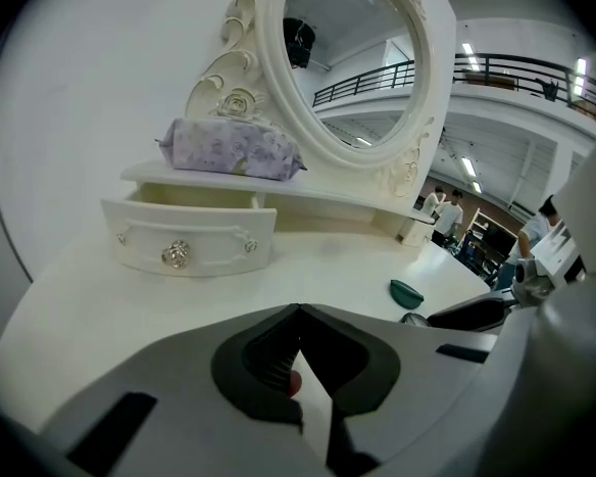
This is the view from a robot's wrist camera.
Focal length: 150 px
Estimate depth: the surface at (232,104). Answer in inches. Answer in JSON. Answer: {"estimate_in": 7.1}
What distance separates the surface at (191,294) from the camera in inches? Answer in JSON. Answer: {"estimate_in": 4.9}
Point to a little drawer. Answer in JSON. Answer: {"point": [189, 240]}
